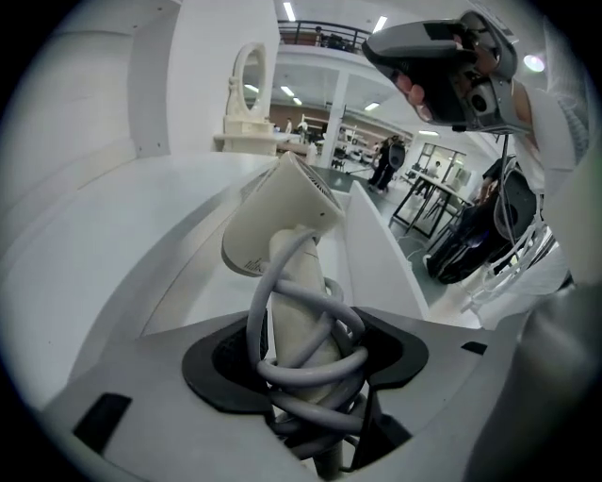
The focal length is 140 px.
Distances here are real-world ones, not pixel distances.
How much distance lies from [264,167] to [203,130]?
83.5cm

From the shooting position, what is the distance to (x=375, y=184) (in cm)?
281.4

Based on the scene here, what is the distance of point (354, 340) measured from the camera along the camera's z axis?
0.254ft

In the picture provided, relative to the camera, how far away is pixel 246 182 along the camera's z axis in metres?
0.196

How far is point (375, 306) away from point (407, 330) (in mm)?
98

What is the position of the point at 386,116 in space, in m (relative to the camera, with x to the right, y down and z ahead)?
(2.550, -3.737, 3.054)

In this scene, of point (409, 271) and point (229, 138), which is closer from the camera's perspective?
point (409, 271)

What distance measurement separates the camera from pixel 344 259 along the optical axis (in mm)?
277

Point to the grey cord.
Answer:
(311,350)

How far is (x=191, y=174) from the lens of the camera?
184 millimetres

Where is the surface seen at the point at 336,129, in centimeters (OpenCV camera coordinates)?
(82.5, -260.3, 278.4)

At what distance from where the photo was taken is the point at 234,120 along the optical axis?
31.05 inches

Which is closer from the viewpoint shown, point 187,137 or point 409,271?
point 409,271

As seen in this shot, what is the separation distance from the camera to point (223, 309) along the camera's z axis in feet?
0.552

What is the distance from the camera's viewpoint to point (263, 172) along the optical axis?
25.5 cm

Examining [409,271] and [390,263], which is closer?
[409,271]

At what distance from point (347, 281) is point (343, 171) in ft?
12.986

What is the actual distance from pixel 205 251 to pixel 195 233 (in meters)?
0.037
